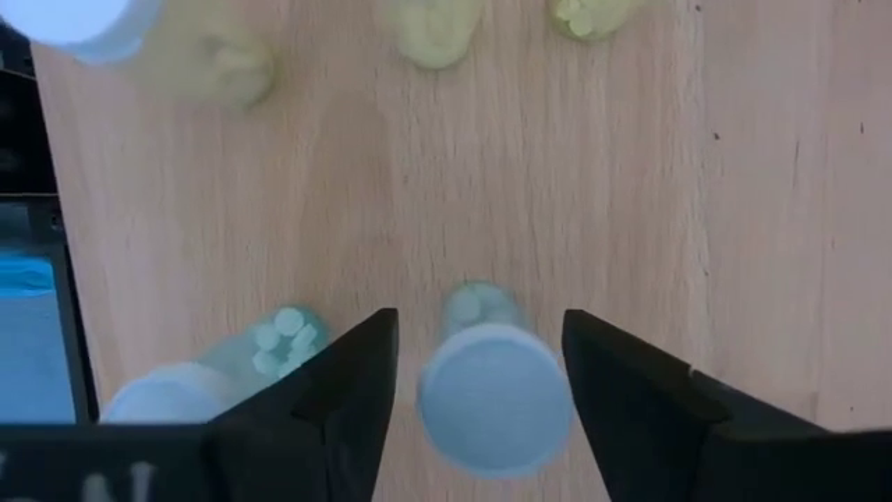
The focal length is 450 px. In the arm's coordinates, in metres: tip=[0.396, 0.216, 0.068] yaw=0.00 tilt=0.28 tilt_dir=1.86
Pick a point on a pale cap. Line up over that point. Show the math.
Pale cap: pixel (491, 391)
Spot straight below the gripper: (487, 326)
Offset right in the picture ~ 0.000 m
Offset up in the picture ~ -0.002 m
Picture right, in the arm's axes = (cos(yaw), sin(yaw)) = (cos(0.00), sin(0.00)) = (1.000, 0.000)
Picture up, in the arm's axes = (-sin(yaw), cos(yaw)) = (0.000, 1.000)
Move = offset right * picture right + offset up * picture up = 0.000 * (1.000, 0.000) + (-0.002) * (0.000, 1.000) = (0.000, -0.002) m
Goal = tip + move = (0.396, 0.216) + (0.000, -0.002) = (0.396, 0.214) m
Length of the move = sqrt(0.000**2 + (-0.002)**2) = 0.002 m
Lined up to begin with (within 0.02 m)? 0.002 < 0.02, so yes
